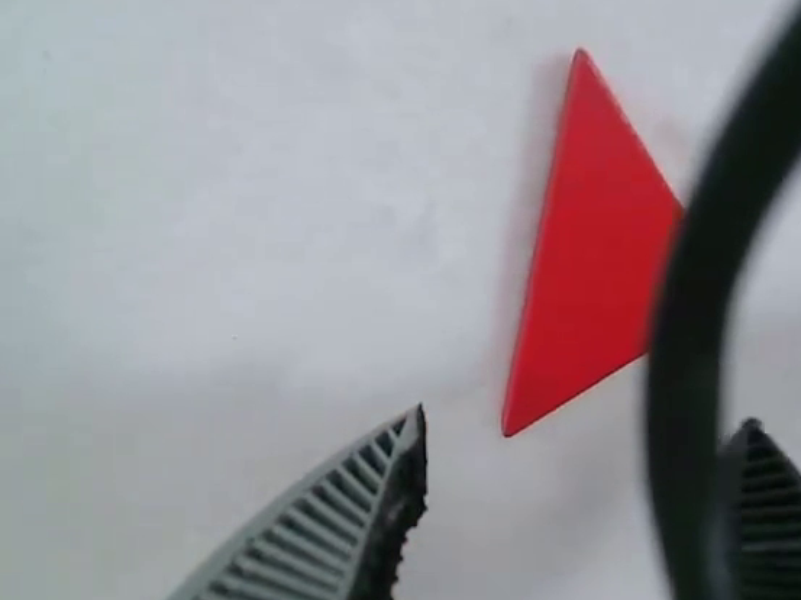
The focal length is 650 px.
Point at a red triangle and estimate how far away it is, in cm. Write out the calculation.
Position in the image: (613, 215)
Endpoints: (537, 241), (662, 266)
Apparent size = √((662 − 537)² + (266 − 241)²) = 127 px
Actual size ≈ 3.1 cm
Distance from the camera = focal length × actual size / apparent size = 650 × 3.1 / 127 = 15.9 cm
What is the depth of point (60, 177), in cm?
15.2
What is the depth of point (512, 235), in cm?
15.6
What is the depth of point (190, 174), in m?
0.151
